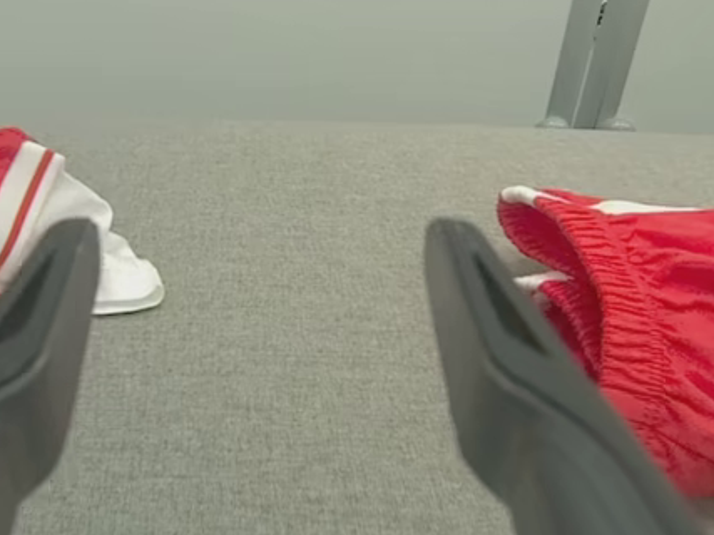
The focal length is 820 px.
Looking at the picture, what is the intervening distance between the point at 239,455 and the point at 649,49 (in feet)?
2.368

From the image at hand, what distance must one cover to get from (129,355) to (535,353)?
23.2 cm

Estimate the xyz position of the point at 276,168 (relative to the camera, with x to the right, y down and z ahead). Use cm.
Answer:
(-4.2, -5.3, 43.1)

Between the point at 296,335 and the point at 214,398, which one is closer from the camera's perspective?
the point at 214,398

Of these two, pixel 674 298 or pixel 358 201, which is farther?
pixel 358 201

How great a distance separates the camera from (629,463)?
0.076 m

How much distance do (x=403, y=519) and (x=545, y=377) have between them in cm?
18.3

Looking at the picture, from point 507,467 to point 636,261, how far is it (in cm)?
22.1

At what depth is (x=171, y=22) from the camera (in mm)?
748

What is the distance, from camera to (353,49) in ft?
2.601

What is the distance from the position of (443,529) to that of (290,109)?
24.30 inches

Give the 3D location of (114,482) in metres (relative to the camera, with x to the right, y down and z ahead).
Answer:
(-0.075, 0.067, 0.252)

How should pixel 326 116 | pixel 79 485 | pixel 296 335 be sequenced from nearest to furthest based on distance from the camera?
pixel 79 485
pixel 296 335
pixel 326 116

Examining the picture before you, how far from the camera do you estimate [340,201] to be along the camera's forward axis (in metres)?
0.402

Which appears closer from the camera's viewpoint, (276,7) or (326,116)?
(276,7)

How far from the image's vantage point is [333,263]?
1.171 feet

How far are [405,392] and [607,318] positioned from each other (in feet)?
0.238

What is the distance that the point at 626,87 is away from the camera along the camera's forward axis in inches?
34.16

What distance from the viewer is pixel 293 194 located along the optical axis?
40.4 centimetres

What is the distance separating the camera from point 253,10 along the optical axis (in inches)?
29.73

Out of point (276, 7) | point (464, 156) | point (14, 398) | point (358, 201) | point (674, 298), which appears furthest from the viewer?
point (276, 7)

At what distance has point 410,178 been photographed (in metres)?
0.434

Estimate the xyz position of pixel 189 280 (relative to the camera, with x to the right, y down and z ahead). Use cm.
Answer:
(-6.9, 0.5, 33.6)
